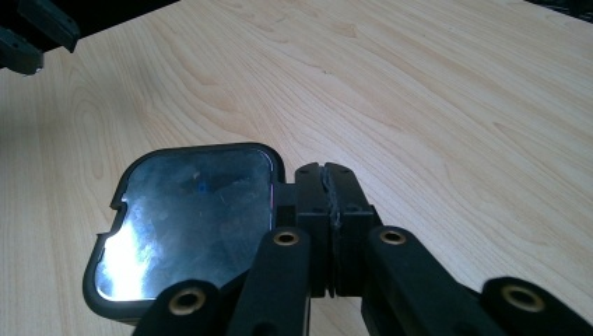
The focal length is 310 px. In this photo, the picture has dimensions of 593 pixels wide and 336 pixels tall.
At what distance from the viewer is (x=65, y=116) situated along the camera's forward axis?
312 millimetres

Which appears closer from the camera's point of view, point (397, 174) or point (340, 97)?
point (397, 174)

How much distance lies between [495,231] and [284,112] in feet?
0.61

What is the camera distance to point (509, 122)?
242mm

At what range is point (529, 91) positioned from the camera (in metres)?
0.26

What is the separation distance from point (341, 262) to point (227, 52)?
12.85 inches

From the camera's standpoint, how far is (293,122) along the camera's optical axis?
270 millimetres

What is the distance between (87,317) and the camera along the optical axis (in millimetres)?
189

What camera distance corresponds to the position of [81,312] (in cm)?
19.1

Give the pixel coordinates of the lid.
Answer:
(189,216)

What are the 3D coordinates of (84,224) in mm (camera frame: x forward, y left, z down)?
(231, 161, 44)

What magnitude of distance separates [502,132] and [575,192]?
62 mm

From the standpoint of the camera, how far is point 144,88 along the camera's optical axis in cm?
32.5

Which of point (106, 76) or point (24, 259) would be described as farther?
point (106, 76)

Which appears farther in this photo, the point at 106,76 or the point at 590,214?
the point at 106,76

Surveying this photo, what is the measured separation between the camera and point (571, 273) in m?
0.17

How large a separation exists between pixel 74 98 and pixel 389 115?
1.081 feet

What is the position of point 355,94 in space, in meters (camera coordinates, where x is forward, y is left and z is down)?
(0.282, -0.056, -0.068)
